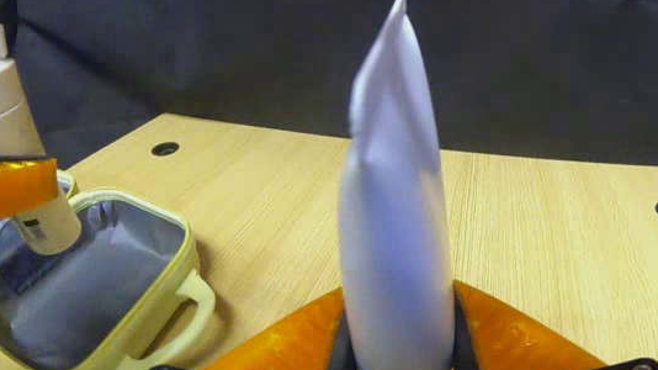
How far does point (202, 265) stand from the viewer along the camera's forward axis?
443 millimetres

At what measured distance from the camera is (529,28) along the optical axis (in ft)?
1.333

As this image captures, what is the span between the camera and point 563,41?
1.311 feet

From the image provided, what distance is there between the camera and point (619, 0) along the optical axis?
1.077 ft

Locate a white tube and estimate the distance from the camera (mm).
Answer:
[394, 238], 102 mm

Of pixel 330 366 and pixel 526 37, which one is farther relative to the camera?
pixel 526 37

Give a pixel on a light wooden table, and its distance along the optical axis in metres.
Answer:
(589, 250), 0.390 metres

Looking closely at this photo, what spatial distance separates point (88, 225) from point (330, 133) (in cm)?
41.7

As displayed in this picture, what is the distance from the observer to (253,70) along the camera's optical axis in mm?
614

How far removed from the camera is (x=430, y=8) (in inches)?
17.14

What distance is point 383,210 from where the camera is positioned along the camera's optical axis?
10.2 cm

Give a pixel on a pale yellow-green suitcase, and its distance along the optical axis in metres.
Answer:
(97, 301), 0.376 metres

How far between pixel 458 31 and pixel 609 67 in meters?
0.214

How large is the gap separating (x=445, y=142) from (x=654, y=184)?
351 mm

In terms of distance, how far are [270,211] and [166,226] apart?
148mm

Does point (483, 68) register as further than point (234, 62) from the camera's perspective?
No

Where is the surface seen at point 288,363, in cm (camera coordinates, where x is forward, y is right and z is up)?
(10.1, -1.3, -5.7)

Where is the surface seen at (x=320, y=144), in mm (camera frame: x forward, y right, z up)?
(654, -14, 75)

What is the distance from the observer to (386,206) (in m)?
0.102

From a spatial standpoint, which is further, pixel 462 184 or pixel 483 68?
pixel 462 184
